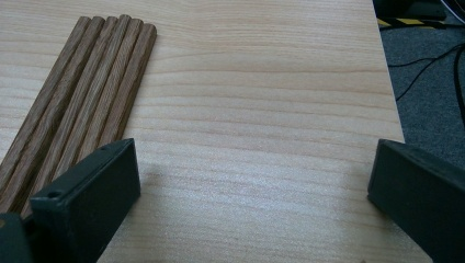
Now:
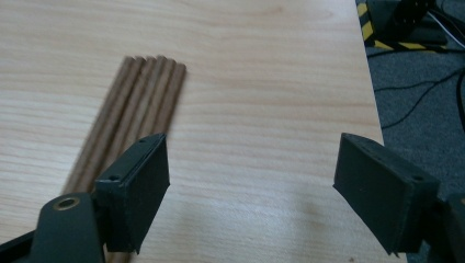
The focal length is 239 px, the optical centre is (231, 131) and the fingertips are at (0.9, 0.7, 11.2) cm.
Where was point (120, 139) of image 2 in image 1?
[70, 118]
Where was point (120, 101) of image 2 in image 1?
[71, 70]
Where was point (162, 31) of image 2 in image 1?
out of view
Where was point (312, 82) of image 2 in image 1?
[310, 45]
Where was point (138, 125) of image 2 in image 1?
[94, 99]
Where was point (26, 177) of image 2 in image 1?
out of view
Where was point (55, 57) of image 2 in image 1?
out of view
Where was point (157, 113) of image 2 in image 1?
[118, 84]
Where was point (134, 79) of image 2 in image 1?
[90, 44]
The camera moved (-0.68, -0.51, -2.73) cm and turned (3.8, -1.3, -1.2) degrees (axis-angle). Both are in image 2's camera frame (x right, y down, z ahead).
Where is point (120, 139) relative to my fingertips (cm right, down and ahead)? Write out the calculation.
Same point in image 1: (70, 118)
Lens distortion: small
Without the rotation = (70, 118) rotated by (-3.8, 1.3, 1.2) degrees = (78, 131)
Disparity in x = 78 - 120 = -42 px
Pixels from centre = 78 - 231 = -153 px
Depth = (focal length * move right - pixels from centre * move ahead) / disparity = (239 * (-0.68) - (-153) * (-2.73)) / (-42) = (-162.52 - 417.69) / (-42) = -580.21 / (-42) = 13.8 cm
Right of the camera = (x - centre x) * depth / focal length = (120 - 231) * 13.8 / 239 = -6.4 cm
Down from the camera = (y - centre y) * depth / focal length = (139 - 131) * 13.8 / 239 = 0.5 cm
Offset = (right, down, depth) - fingertips = (-6.4, 0.5, 13.8) - (0.9, 0.7, 11.2) = (-7.3, -0.2, 2.6) cm
Would the fingertips close on that exact spot? no
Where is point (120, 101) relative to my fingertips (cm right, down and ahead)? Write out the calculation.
Same point in image 1: (71, 70)
Lens distortion: small
Without the rotation = (71, 70) rotated by (-3.8, 1.3, 1.2) degrees = (82, 84)
Disparity in x = 82 - 120 = -38 px
Pixels from centre = 82 - 231 = -149 px
Depth = (focal length * move right - pixels from centre * move ahead) / disparity = (239 * (-0.68) - (-149) * (-2.73)) / (-38) = (-162.52 - 406.77) / (-38) = -569.29 / (-38) = 15.0 cm
Right of the camera = (x - centre x) * depth / focal length = (120 - 231) * 15.0 / 239 = -7.0 cm
Down from the camera = (y - centre y) * depth / focal length = (101 - 131) * 15.0 / 239 = -1.9 cm
Offset = (right, down, depth) - fingertips = (-7.0, -1.9, 15.0) - (0.9, 0.7, 11.2) = (-7.9, -2.6, 3.8) cm
Would the fingertips close on that exact spot? no
